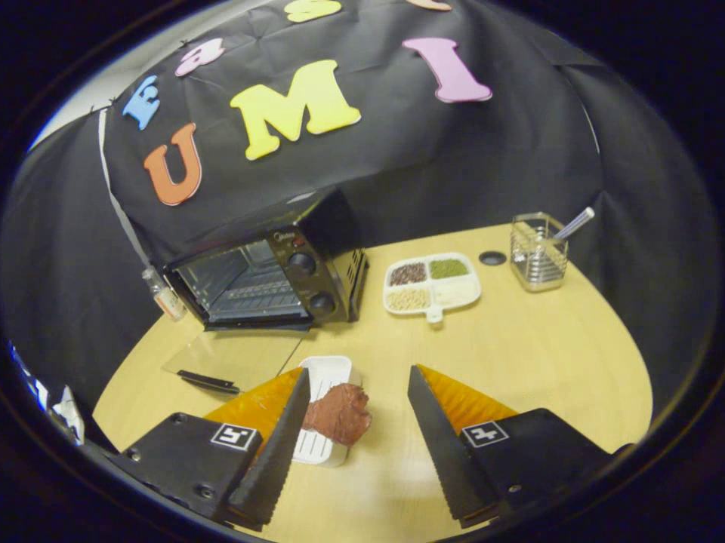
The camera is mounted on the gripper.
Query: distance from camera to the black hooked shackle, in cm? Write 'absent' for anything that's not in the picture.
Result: absent
Query: Along the viewing direction, how far away is the spot at pixel x=318, y=172, in cm?
Result: around 59.3 cm
Query: Locate the wooden table with one point. Write 'absent' for anything that's not in the picture.
Result: x=534, y=354
Query: Quick one: the spot at pixel x=451, y=285 nearer the lens than the white tray at x=327, y=381? Reply YES or NO. Write 'absent' for anything that's not in the picture.
Result: NO
Query: i need the depth for the spot at pixel x=429, y=198
Use cm.
Result: around 59.8 cm
Query: Find a toaster oven and give the pixel. Write 'absent' for anything that's not in the picture.
Result: x=267, y=275
